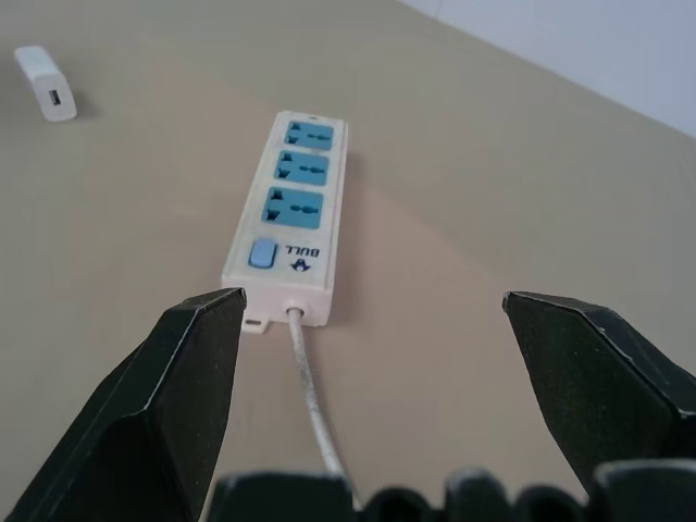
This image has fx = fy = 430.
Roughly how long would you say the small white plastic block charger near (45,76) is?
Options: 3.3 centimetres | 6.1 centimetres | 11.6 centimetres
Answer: 6.1 centimetres
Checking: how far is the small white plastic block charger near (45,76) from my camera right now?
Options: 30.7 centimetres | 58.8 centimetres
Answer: 30.7 centimetres
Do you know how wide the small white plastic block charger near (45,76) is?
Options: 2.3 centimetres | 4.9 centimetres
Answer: 2.3 centimetres
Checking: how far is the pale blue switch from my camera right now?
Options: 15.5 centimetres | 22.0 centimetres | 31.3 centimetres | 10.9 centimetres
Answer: 22.0 centimetres
